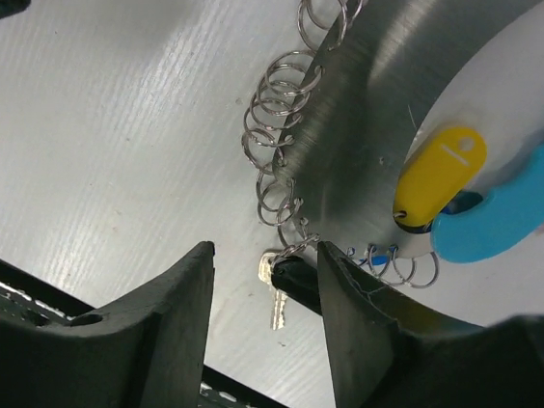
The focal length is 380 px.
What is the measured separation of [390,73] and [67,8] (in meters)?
0.13

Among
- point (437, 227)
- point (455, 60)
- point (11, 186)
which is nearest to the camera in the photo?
point (455, 60)

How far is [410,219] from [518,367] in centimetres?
13.5

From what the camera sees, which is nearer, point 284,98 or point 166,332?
point 166,332

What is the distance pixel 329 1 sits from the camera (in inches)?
5.63

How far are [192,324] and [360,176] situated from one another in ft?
0.31

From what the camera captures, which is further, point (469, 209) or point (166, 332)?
point (469, 209)

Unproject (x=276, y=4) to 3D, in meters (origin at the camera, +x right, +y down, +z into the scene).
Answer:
(0.002, -0.077, 0.145)

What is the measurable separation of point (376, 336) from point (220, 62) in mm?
126

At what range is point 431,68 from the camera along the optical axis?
0.15 meters

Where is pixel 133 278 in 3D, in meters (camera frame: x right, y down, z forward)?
(-0.077, 0.041, 0.208)

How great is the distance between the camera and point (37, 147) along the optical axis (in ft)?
0.59

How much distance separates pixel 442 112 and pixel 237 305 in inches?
5.57

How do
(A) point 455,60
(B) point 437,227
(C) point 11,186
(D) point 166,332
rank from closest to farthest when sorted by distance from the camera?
(D) point 166,332 → (A) point 455,60 → (B) point 437,227 → (C) point 11,186

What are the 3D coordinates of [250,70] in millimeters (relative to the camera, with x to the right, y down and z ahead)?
(-9, -55, 156)

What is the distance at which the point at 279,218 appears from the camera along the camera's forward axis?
0.604ft

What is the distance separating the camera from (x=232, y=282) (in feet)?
0.67

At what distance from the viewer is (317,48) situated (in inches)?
5.92

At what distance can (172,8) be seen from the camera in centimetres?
14.8

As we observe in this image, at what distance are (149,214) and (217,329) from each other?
0.263 ft

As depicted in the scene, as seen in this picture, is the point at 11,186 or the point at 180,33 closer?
the point at 180,33

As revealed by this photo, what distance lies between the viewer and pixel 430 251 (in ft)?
0.57

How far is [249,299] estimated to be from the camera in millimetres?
208
